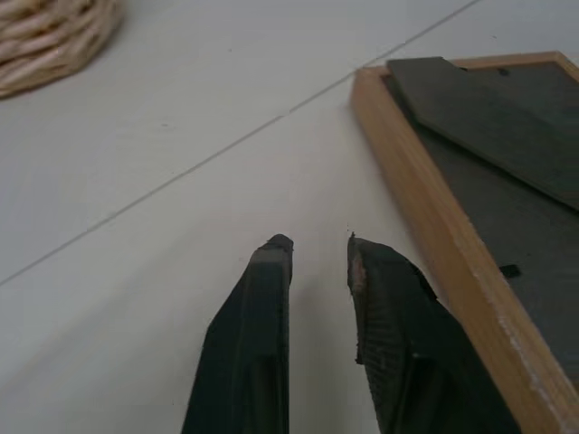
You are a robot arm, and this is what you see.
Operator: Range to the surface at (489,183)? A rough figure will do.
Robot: 5 inches or so.
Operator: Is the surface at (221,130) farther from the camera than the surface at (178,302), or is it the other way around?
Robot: The surface at (221,130), I'd say.
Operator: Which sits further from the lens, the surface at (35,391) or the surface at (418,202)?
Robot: The surface at (418,202), it's more distant.
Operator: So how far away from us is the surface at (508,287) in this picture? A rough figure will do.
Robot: Around 4 inches.
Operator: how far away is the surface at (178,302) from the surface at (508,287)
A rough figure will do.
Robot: Close to 4 inches.
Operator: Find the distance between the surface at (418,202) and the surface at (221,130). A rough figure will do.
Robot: Best guess: 4 inches.
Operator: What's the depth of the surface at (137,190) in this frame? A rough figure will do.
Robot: 6 inches or so.
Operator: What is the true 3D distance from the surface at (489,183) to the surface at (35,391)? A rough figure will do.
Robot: roughly 7 inches
